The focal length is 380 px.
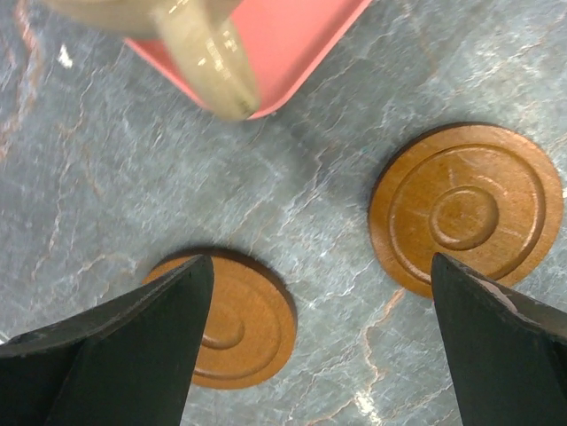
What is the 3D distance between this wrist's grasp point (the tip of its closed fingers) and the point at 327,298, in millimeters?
112

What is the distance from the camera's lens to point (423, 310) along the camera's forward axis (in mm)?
247

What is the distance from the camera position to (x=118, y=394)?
0.085m

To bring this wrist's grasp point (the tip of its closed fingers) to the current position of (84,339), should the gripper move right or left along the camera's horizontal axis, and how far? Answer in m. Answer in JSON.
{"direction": "left", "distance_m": 0.052}

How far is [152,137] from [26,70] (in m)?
0.074

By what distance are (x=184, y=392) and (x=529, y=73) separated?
0.700ft

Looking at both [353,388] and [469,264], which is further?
[353,388]

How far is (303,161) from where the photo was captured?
0.220m

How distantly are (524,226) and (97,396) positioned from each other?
0.220m

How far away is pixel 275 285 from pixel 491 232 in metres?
0.134

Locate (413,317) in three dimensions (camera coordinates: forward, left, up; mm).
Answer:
(250, -88, -70)

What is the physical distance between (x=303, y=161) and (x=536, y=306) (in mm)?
152

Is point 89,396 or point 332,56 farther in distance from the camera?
point 332,56

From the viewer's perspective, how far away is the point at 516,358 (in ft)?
0.254

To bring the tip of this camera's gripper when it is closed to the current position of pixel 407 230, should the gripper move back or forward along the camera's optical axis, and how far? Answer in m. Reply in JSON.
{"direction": "forward", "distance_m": 0.069}

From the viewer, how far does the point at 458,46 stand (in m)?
0.186

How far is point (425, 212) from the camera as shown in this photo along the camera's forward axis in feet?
0.698

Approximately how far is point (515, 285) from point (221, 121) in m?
0.207

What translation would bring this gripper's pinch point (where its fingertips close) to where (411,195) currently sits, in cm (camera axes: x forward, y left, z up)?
(6.1, -5.8, 2.9)

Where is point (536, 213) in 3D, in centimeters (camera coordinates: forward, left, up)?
(20.3, -14.4, 0.0)

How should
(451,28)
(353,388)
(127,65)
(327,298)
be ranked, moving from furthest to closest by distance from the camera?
(353,388) → (327,298) → (127,65) → (451,28)

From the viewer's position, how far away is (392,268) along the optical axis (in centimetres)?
22.6

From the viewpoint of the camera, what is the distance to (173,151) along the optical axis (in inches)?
9.00

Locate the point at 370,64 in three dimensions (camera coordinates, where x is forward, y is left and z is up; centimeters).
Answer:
(19.5, -4.6, 7.7)

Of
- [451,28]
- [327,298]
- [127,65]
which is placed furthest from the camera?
[327,298]

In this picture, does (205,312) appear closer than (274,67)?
Yes

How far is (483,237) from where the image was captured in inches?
8.47
